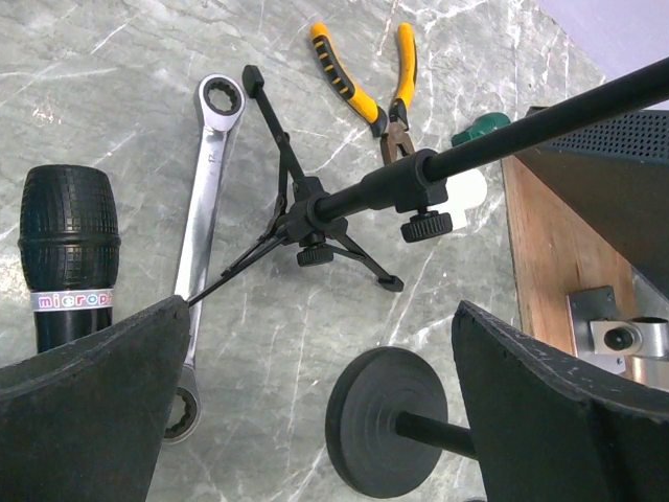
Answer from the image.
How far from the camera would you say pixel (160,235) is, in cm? The depth of pixel (160,235) is 27.6 centimetres.
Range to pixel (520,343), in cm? The camera is separated from pixel (520,343) by 10.2 centimetres.
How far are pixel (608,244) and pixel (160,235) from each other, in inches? Pixel (608,244) and pixel (160,235) are 20.2 inches apart.
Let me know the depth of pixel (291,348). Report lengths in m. The z-distance from the camera to pixel (291,348) is 0.313 metres.
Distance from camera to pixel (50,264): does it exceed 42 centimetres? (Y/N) N
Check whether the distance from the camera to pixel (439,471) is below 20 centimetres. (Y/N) N
